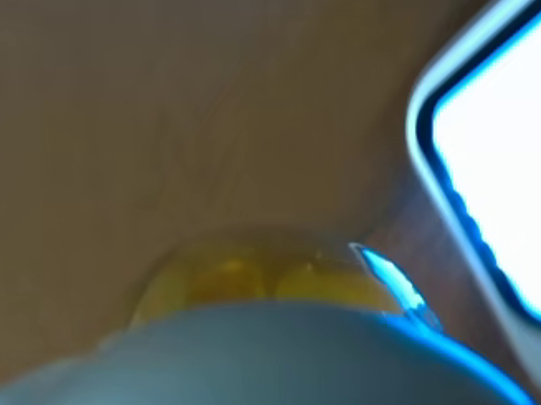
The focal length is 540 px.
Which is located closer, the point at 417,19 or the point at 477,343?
the point at 417,19

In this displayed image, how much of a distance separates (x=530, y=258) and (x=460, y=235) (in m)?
0.025

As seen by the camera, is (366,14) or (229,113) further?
(229,113)

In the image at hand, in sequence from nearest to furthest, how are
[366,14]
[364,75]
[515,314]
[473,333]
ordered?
[515,314] → [366,14] → [364,75] → [473,333]

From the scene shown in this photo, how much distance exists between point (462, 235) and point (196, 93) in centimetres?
12.2

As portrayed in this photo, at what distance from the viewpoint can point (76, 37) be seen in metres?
0.194

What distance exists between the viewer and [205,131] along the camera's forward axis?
0.250m

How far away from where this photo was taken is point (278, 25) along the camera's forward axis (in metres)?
0.206

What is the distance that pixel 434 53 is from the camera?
0.232m

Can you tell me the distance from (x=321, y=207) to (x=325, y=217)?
0.039 ft

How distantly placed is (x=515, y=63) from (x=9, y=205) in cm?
23.7

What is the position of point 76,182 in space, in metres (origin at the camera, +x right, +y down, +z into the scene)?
(-0.096, -0.010, 0.266)

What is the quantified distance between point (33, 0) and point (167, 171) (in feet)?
0.356

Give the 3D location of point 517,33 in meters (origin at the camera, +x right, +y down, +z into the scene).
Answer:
(0.066, -0.045, 0.149)

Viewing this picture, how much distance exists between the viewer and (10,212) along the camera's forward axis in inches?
10.93

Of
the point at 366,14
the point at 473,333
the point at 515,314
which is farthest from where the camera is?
the point at 473,333

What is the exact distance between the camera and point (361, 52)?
0.225 metres

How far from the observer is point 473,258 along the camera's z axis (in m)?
0.171

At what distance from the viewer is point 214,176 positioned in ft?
0.925

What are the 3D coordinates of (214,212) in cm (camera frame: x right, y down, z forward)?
(-3.3, 0.6, 31.3)

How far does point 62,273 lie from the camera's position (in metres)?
0.347

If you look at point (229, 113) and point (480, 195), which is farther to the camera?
point (229, 113)

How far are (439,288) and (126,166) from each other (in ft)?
0.563
